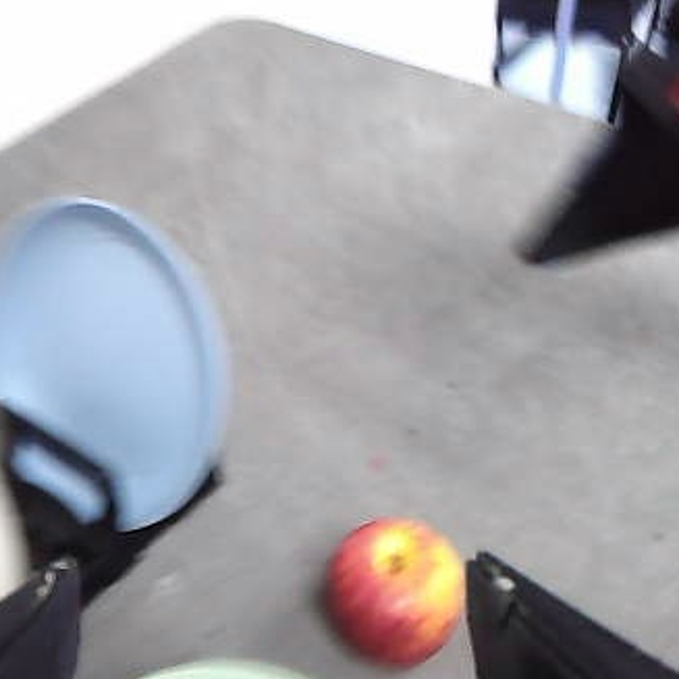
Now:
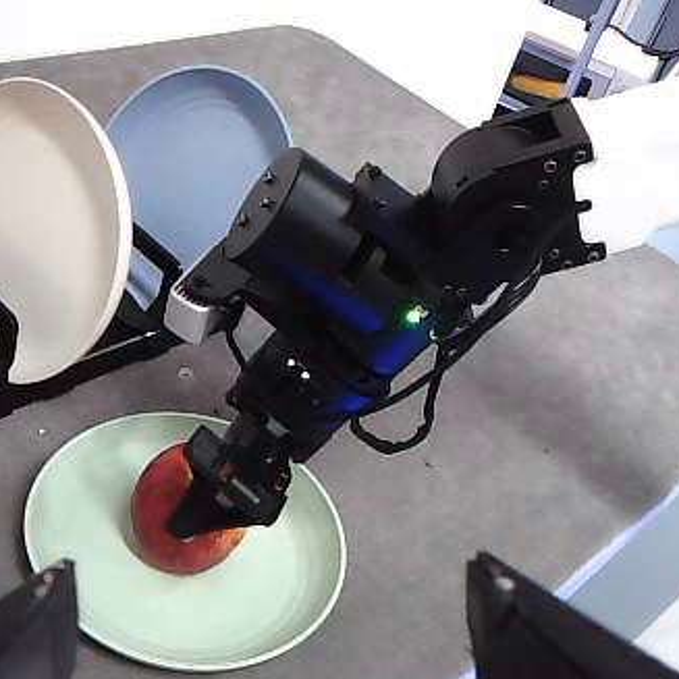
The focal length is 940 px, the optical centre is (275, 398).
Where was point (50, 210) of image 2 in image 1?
out of view
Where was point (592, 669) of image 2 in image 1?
on the gripper
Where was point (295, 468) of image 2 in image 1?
out of view
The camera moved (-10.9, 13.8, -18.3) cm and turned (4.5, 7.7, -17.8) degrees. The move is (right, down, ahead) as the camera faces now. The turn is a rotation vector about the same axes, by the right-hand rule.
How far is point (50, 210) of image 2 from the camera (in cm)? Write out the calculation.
Match in image 1: out of view, so can't triangulate
Estimated depth ≈ 64.3 cm
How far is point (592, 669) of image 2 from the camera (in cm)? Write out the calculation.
Match in image 1: it moves with the camera, so can't triangulate
Estimated depth ≈ 9.7 cm
